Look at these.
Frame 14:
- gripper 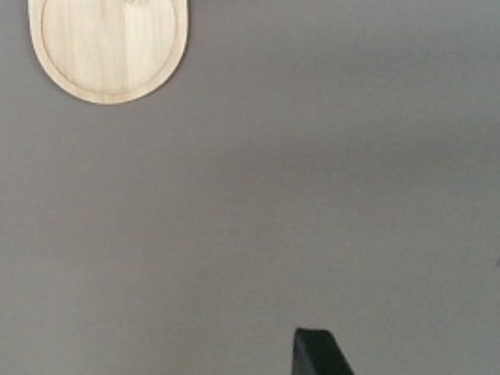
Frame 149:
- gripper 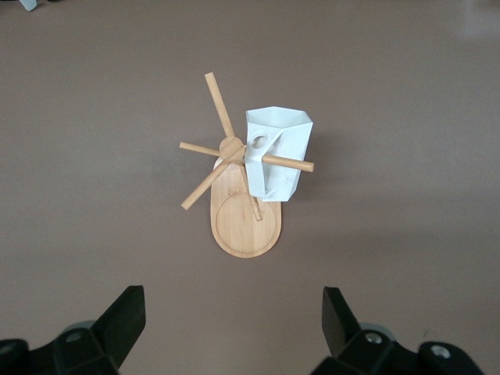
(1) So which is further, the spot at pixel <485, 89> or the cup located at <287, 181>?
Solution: The spot at pixel <485, 89>.
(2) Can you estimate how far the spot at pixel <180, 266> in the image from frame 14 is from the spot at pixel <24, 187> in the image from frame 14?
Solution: 16.1 centimeters.
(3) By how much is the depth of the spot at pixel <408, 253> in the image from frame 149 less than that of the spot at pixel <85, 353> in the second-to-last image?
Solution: 10.5 centimeters.
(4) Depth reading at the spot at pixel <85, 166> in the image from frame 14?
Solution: 64.6 centimeters.
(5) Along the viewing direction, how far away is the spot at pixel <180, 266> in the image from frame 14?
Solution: 68.8 centimeters.
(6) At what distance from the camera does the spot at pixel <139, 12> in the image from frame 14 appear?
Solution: 60.6 centimeters.
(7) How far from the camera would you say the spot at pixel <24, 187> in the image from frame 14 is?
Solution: 64.3 centimeters.
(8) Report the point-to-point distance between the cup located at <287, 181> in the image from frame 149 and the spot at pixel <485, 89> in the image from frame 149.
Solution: 50.2 centimeters.
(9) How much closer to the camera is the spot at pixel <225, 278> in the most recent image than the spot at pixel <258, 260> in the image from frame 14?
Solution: 9.3 centimeters.
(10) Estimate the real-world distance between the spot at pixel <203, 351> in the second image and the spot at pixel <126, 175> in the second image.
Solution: 39.0 centimeters.
